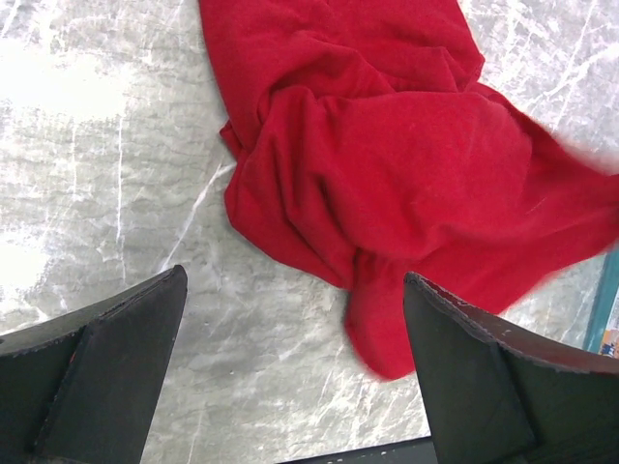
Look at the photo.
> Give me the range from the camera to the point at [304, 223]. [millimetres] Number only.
248
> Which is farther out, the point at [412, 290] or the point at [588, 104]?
point at [588, 104]
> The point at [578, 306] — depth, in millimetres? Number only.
514
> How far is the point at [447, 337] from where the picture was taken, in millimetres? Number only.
102
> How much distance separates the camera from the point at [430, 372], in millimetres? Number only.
114
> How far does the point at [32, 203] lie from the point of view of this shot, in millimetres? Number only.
200
